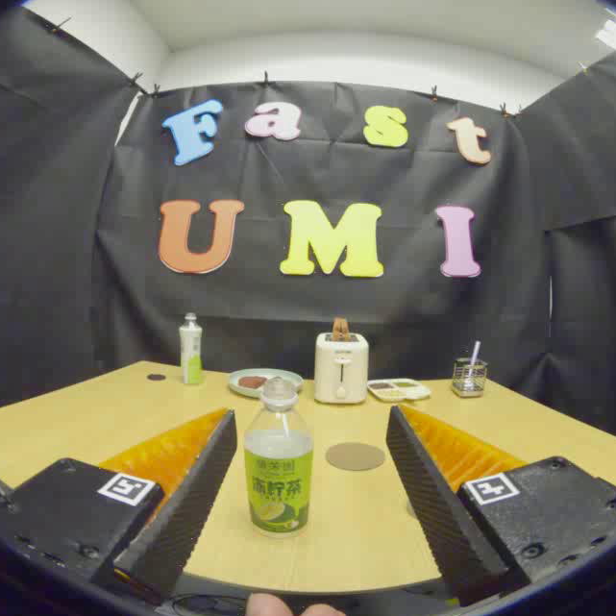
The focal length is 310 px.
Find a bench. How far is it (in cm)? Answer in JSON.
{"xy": [67, 429], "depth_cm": 34.7}
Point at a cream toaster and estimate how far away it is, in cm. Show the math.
Location: (341, 368)
Endpoints: (314, 360), (368, 363)
Size in the image = √((368 - 314)² + (363 - 360)²) = 54 px
Real size ≈ 12.5 cm
Depth = focal length · real size / size in the image = 310 · 12.5 / 54 = 71.8 cm
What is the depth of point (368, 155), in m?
1.064
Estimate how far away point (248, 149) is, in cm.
107.5
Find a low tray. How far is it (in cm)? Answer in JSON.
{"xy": [400, 388], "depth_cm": 74.7}
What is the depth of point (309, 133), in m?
1.077
